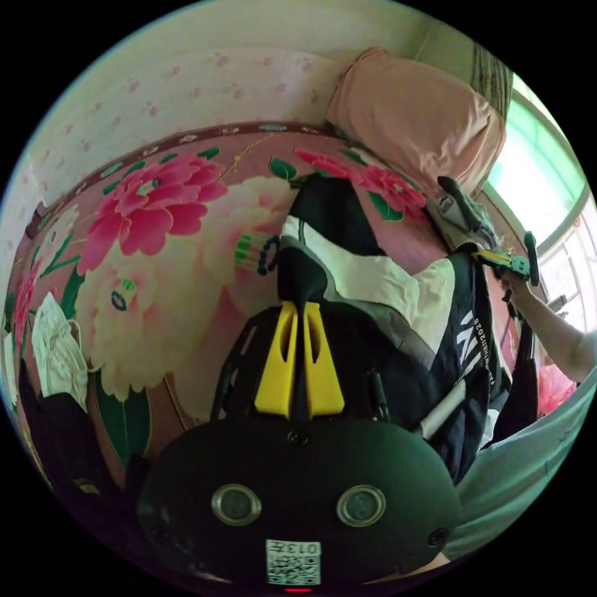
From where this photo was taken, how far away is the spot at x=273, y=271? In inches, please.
14.7 inches
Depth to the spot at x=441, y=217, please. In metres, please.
0.597 metres
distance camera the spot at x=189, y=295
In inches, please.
12.4 inches
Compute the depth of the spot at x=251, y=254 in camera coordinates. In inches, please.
15.1 inches
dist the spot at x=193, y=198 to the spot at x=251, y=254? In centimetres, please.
31.7 centimetres
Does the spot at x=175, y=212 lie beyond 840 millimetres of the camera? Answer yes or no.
no
